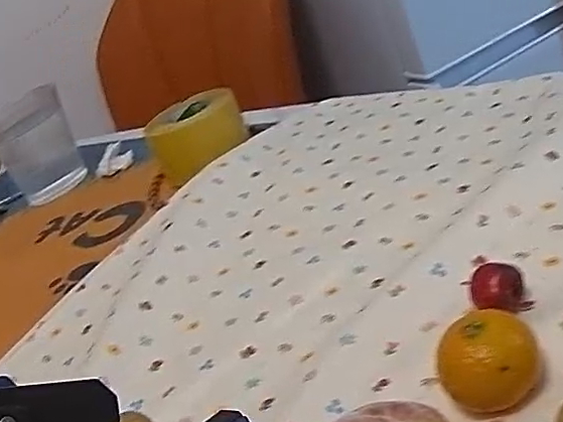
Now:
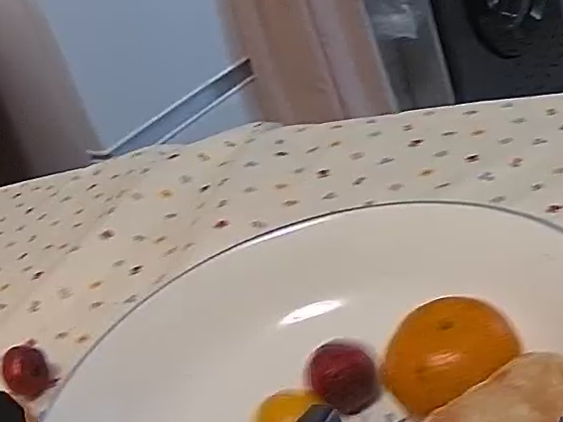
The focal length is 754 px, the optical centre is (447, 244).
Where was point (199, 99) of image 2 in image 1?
[522, 35]
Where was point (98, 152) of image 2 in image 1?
[417, 76]
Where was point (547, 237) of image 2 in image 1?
out of view
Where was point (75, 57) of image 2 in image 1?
out of view
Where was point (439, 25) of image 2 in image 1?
out of view
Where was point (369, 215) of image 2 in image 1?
out of view
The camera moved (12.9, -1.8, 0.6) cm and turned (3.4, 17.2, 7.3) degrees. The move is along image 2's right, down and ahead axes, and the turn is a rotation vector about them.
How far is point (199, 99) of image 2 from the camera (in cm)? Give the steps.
Match in image 1: (522, 35)
Lens distortion: too large to triangulate
Depth ≈ 115.9 cm
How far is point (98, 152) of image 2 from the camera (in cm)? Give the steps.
Match in image 1: (417, 76)
Lens distortion: too large to triangulate
Depth ≈ 102.1 cm
